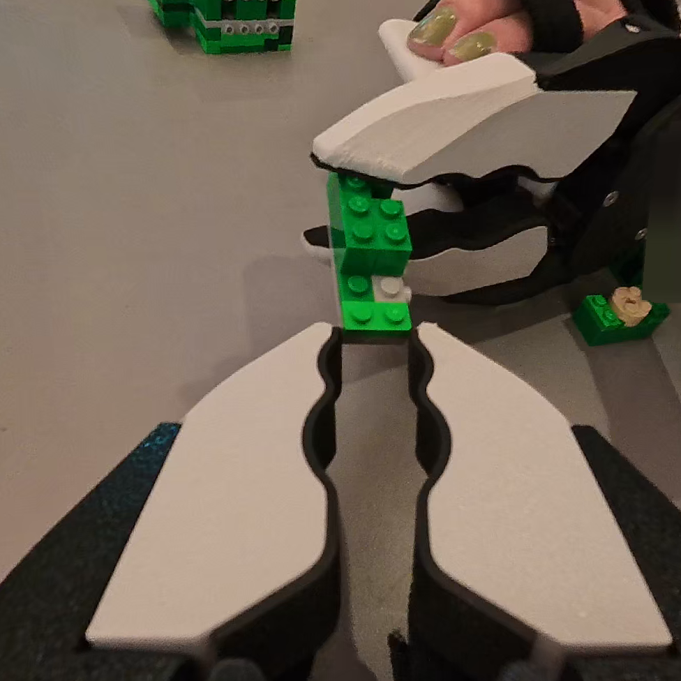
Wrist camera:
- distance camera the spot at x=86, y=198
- Looks like 22.6 cm.
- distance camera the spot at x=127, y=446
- Looks like 16.8 cm.
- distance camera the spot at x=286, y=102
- Looks like 29.3 cm.
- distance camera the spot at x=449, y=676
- Looks like 14.3 cm.
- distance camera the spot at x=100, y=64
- Looks like 28.1 cm.
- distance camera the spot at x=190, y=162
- Looks like 25.0 cm.
